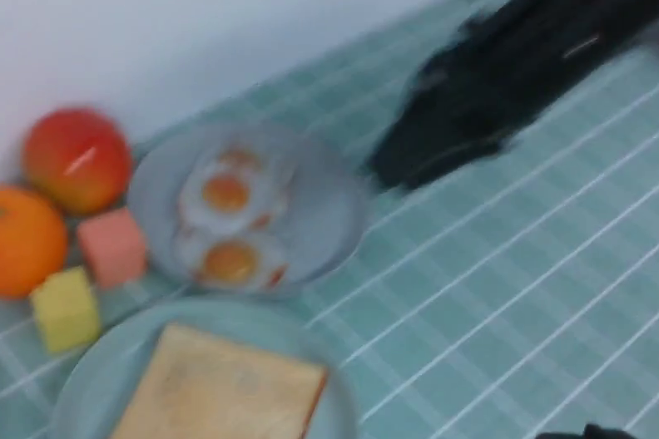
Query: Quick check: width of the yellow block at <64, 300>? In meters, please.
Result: That'd be about 0.039 m.
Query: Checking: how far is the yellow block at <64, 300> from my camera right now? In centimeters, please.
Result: About 49.1 cm from the camera.
